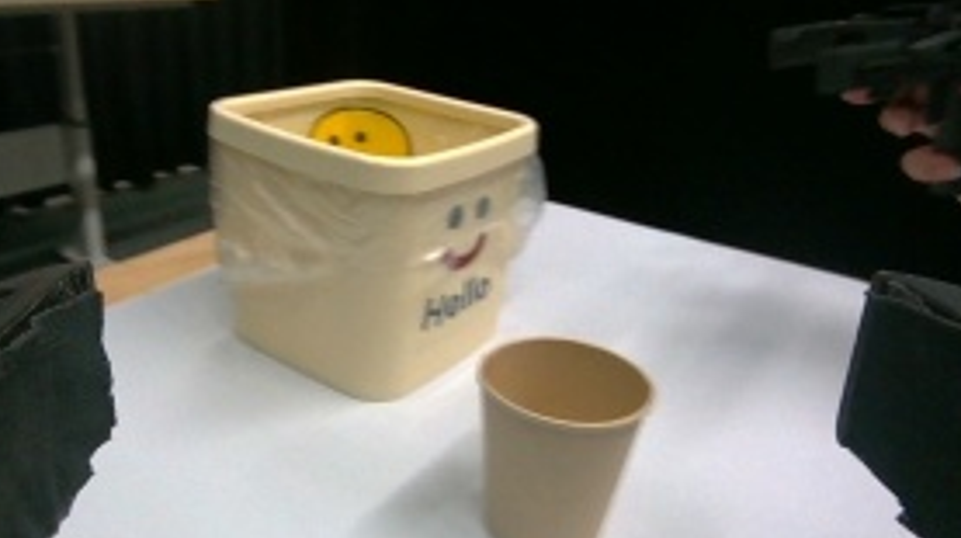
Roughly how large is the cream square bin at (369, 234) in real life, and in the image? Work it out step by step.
True size ≈ 19.6 cm
Opposite edges: (216, 241), (525, 241)
Apparent size = 525 − 216 = 309 px
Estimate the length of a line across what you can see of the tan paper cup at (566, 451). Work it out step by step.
True size ≈ 6.0 cm
Opposite edges: (483, 451), (629, 451)
Apparent size = 629 − 483 = 146 px
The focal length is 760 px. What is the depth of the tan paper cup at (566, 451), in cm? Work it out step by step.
Depth = focal length × true size / apparent size = 760 × 6.0 / 146 = 31.2 cm
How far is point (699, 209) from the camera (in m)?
0.95
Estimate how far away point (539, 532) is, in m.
0.32
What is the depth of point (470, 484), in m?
0.38
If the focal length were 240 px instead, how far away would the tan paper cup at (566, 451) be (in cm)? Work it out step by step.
Depth = focal length × true size / apparent size = 240 × 6.0 / 146 = 9.9 cm
